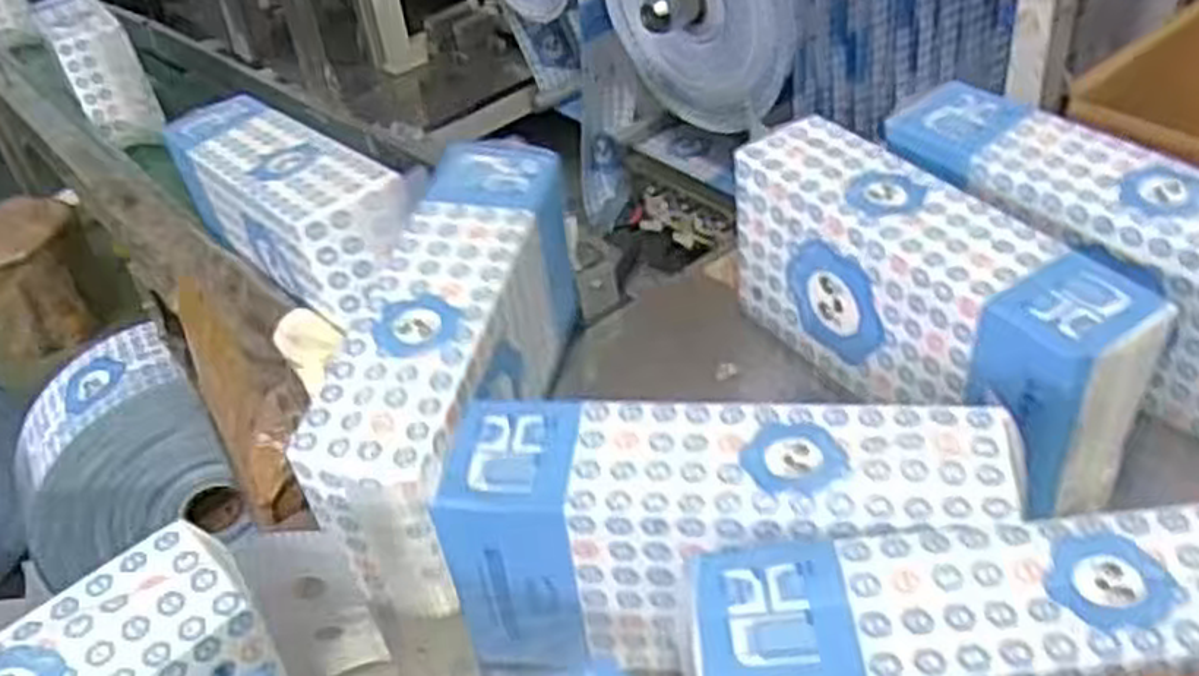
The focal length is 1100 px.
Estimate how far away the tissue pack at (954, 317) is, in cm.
81.4
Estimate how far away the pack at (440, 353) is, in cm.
79.8
